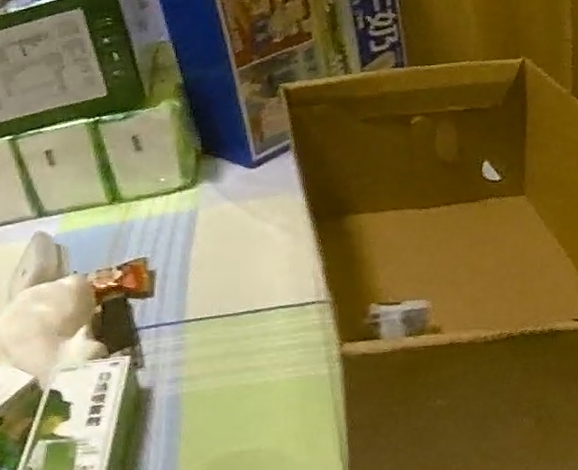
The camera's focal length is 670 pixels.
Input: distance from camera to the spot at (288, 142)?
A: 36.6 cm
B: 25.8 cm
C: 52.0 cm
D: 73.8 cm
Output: D
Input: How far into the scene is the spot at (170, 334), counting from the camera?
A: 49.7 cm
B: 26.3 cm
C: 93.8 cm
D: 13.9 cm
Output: A
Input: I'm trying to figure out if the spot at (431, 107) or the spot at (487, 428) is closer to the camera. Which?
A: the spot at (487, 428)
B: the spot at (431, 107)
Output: A
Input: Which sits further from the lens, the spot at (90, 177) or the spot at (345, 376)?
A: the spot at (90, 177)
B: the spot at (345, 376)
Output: A
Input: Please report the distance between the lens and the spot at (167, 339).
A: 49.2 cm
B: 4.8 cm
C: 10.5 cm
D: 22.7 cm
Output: A
